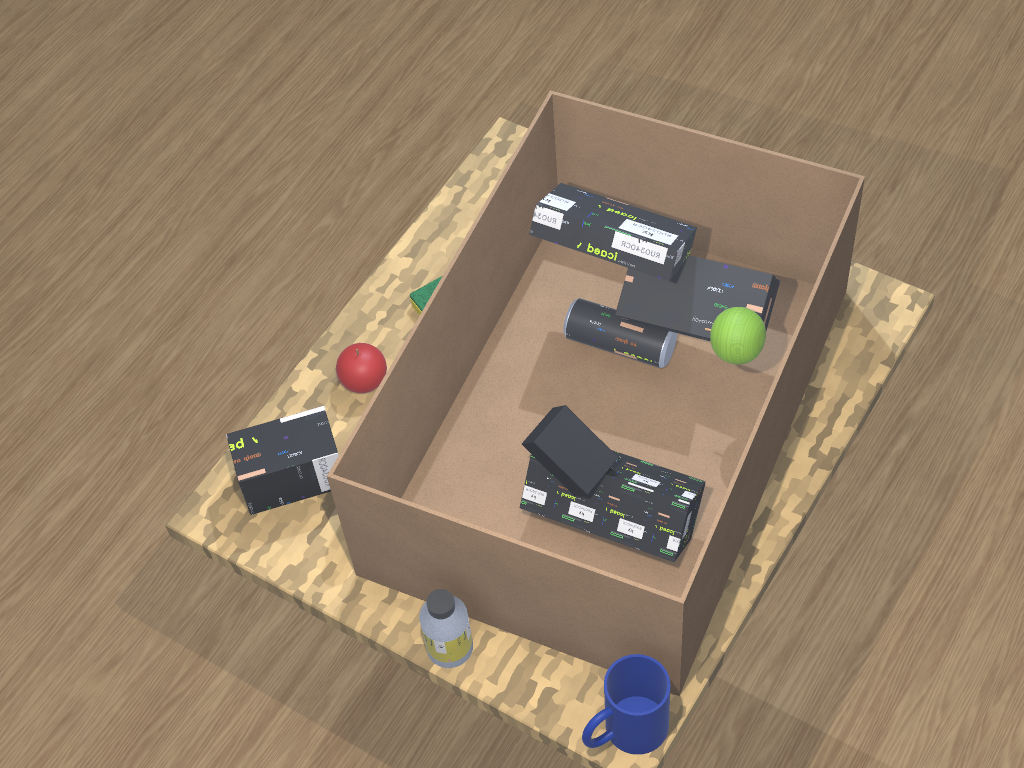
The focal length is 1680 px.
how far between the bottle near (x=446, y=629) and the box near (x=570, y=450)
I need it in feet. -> approximately 0.8 feet
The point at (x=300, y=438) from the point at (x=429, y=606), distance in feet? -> approximately 1.0 feet
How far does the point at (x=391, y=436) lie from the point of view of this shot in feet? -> approximately 6.2 feet
